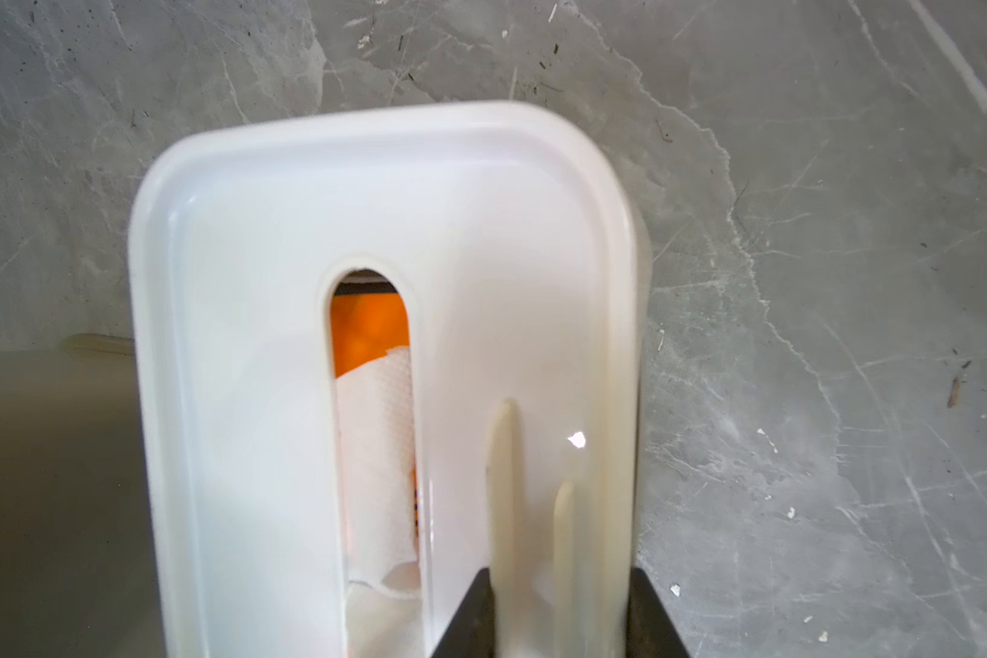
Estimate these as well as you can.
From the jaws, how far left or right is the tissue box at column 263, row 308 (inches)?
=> About 3.0 in to the left, I think.
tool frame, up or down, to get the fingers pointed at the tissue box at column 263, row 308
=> Move up.
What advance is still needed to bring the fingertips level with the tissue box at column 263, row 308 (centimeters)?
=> Approximately 3.5 cm.
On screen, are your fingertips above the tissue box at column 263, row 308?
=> No.
